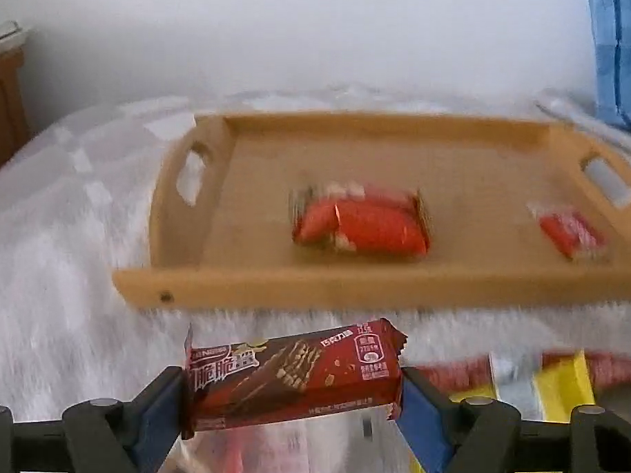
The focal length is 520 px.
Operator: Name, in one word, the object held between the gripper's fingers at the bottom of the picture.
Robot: Snack
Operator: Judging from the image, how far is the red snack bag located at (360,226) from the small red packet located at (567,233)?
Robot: Best guess: 152 mm.
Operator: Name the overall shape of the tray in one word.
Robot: Rectangular
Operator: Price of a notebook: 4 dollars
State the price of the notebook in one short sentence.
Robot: The notebook costs 4 dollars.
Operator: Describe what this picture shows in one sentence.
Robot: A gripper holds a red-brown wrapped snack in front of a wooden tray with two red packets in it, on a table with a pale cloth and more packages nearby.
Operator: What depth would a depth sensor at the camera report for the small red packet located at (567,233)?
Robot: It's about 321 mm away.
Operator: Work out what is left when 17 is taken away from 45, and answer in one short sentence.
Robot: Taking 17 away from 45 leaves 28.
